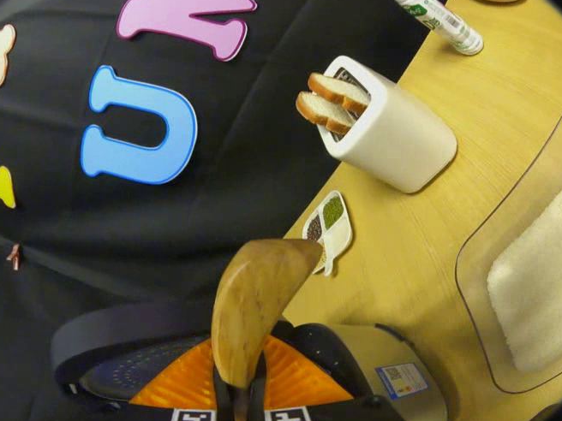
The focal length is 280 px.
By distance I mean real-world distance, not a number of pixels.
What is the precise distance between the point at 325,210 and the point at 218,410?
554 millimetres

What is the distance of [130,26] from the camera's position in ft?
1.310

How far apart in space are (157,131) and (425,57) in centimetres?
62.3

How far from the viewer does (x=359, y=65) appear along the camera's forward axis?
330mm

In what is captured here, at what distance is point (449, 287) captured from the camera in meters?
0.283

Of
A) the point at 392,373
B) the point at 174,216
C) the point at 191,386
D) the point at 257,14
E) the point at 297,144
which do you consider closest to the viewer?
the point at 191,386

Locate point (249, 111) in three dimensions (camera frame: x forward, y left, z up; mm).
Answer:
(579, 64, 253)

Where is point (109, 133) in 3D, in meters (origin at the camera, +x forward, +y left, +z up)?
(0.548, 0.410, 0.217)

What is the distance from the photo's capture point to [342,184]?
60.4 cm

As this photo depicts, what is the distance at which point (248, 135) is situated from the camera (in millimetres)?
615

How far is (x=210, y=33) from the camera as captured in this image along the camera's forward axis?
1.473 ft

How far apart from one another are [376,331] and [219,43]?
63.4 cm

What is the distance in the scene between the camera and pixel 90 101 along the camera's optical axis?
0.488 m

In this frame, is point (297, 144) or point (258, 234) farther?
point (258, 234)

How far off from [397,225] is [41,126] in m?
0.868

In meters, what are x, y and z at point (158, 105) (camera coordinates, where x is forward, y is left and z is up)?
(0.535, 0.268, 0.274)

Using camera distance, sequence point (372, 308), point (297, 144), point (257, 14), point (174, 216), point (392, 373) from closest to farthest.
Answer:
point (392, 373)
point (372, 308)
point (257, 14)
point (297, 144)
point (174, 216)

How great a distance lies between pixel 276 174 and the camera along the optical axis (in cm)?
68.8

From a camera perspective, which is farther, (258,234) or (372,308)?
(258,234)

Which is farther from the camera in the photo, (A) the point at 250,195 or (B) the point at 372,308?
(A) the point at 250,195

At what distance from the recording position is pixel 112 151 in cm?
57.6

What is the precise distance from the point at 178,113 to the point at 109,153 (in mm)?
218

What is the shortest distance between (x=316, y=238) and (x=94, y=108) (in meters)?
0.629
